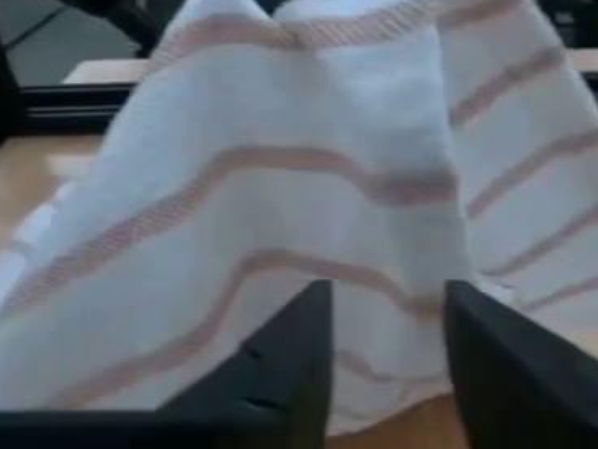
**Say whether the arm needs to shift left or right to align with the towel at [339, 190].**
left

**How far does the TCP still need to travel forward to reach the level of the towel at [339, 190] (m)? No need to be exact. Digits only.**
0.02

